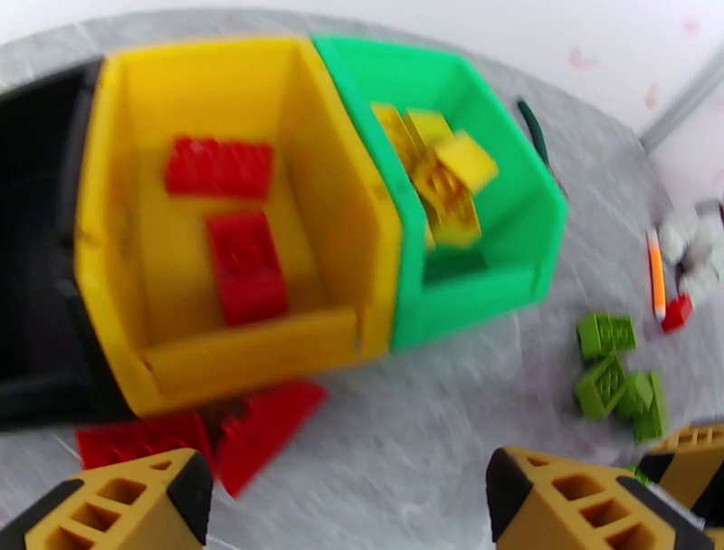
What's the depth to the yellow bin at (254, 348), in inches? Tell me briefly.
Looking through the camera, the yellow bin at (254, 348) is about 5.8 inches away.
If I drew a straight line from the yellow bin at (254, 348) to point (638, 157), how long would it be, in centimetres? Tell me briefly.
The segment joining the yellow bin at (254, 348) and point (638, 157) has a length of 68.8 centimetres.
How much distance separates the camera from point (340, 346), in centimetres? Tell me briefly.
Point (340, 346) lies at roughly 16.6 centimetres from the camera.
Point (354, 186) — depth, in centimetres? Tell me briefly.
Measured from the camera, point (354, 186) is 15.7 centimetres away.
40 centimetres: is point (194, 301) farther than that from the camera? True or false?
False
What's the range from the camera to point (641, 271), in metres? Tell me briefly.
The distance between the lens and point (641, 271) is 0.338 metres.
